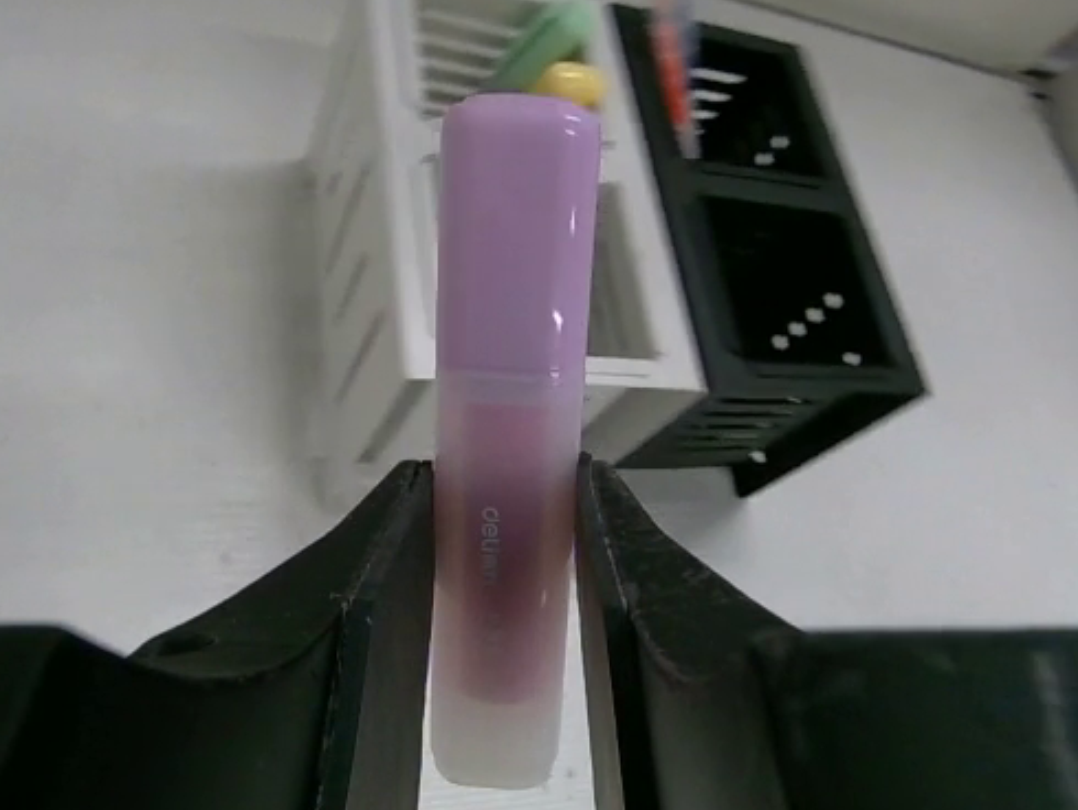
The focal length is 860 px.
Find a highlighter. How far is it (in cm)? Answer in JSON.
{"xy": [520, 155], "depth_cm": 12.3}
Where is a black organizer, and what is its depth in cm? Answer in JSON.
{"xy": [784, 304], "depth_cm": 40.4}
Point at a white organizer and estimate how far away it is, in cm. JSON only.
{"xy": [372, 276], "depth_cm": 29.6}
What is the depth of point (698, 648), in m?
0.07
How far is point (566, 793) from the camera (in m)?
0.34
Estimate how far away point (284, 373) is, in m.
0.38
